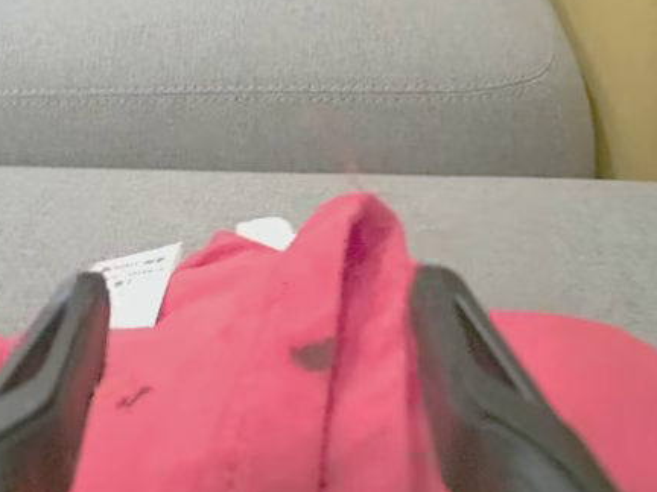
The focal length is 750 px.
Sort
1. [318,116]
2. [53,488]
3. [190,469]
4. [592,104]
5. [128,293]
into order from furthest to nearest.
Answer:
[592,104] > [318,116] > [128,293] > [190,469] > [53,488]

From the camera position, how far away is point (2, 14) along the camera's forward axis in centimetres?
51.1

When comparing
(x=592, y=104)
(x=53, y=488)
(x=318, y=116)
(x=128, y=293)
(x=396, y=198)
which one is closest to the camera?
(x=53, y=488)

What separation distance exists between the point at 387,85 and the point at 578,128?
135mm

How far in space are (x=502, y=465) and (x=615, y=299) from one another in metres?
0.196

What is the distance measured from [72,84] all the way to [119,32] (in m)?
0.050

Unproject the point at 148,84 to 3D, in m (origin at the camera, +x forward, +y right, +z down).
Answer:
(0.473, -0.117, -0.105)

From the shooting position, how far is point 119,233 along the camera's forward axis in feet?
0.957

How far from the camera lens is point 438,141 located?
47.6 cm

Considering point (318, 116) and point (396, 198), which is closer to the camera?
point (396, 198)

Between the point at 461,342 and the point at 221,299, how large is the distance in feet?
0.237

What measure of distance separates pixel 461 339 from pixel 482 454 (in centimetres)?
1.6

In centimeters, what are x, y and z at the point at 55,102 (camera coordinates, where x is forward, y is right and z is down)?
(47.2, -17.9, -9.4)

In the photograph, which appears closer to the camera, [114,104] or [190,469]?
[190,469]

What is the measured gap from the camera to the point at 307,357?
0.398 ft

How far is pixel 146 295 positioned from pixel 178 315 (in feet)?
0.071

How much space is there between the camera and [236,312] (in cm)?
14.3

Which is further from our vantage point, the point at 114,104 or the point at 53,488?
the point at 114,104

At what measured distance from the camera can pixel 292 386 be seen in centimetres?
11.8

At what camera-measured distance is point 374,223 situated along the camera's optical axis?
0.462 feet

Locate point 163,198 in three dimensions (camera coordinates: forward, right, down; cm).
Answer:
(32.0, -7.2, -2.1)

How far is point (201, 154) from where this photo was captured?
473 mm

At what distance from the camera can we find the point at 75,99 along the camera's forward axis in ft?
1.548
